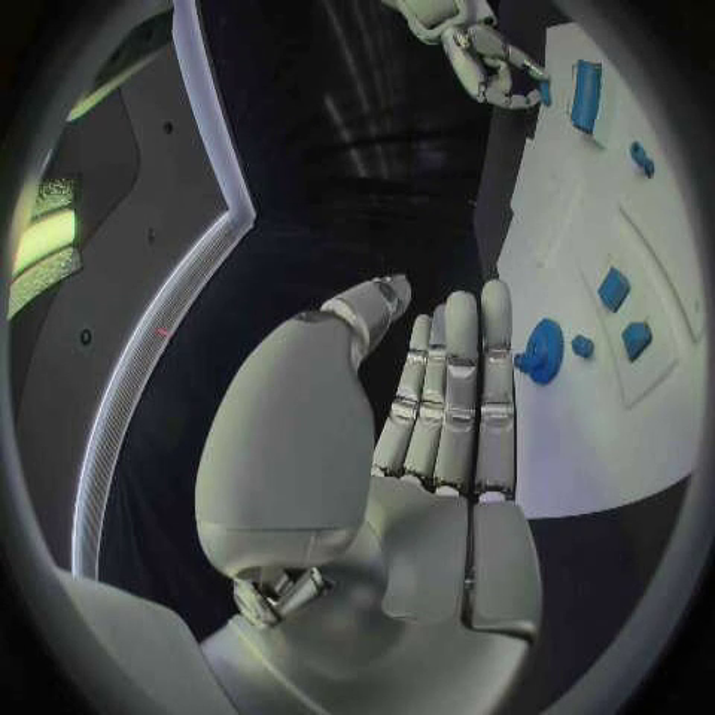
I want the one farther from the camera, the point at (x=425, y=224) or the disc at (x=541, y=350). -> The point at (x=425, y=224)
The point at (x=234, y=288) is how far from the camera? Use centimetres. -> 102.9cm
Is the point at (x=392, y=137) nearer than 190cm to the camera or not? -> Yes
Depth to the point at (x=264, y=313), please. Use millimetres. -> 913mm
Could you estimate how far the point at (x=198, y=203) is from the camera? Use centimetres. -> 98.2cm
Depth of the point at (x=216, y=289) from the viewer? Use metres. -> 1.050m
